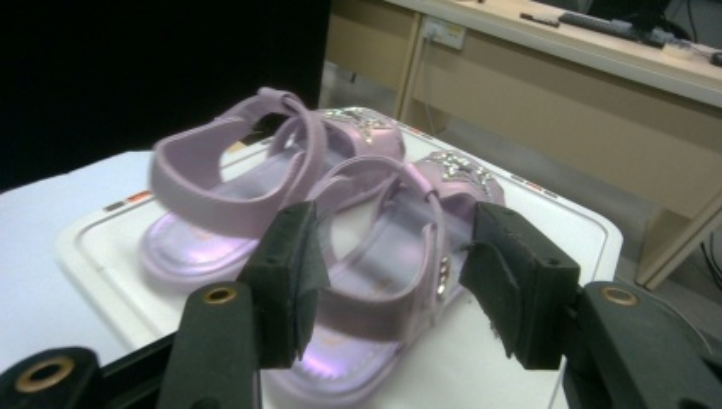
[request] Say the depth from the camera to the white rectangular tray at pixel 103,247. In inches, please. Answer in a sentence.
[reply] It's 7.2in away.
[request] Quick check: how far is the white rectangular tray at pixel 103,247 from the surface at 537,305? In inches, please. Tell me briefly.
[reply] Just about 7.8in.
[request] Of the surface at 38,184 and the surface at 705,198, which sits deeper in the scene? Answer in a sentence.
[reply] My answer is the surface at 705,198.
